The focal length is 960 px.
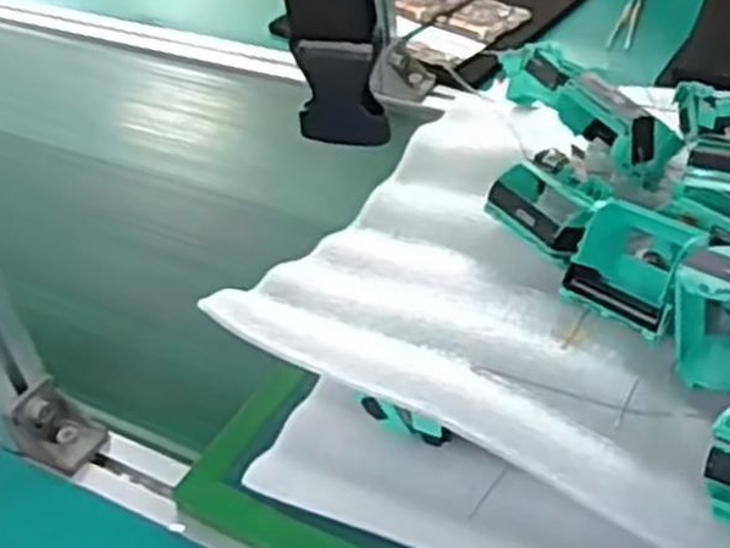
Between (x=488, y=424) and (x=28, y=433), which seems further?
(x=28, y=433)

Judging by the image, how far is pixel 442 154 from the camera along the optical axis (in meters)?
0.68

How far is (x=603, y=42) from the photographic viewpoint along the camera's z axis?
35.71 inches

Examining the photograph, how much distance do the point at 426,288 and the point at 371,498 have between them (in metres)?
0.14

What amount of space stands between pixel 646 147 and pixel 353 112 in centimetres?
31.2

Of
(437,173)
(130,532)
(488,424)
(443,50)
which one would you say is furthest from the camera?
(443,50)

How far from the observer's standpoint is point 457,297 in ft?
1.83

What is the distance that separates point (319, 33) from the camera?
289 mm

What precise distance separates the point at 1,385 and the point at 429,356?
0.836 ft

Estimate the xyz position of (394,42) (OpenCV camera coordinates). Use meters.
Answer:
(0.028, -0.212, 0.880)

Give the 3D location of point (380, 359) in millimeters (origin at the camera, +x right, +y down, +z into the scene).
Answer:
(8, 45, 509)

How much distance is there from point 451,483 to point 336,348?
0.09 m

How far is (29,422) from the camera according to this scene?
57.4 cm

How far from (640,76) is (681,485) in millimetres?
527

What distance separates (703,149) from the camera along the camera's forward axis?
1.729ft

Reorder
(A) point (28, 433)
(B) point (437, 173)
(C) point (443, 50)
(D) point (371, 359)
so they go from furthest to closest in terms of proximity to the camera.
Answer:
(C) point (443, 50), (B) point (437, 173), (A) point (28, 433), (D) point (371, 359)

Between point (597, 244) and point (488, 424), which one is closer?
point (488, 424)

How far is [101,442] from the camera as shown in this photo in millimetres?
589

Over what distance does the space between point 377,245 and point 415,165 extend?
0.08 meters

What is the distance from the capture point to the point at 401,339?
523 mm

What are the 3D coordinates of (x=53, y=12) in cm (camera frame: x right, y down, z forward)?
(-38.0, -31.9, 118.3)

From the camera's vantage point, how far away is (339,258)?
62.0 cm

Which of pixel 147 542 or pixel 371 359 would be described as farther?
pixel 147 542
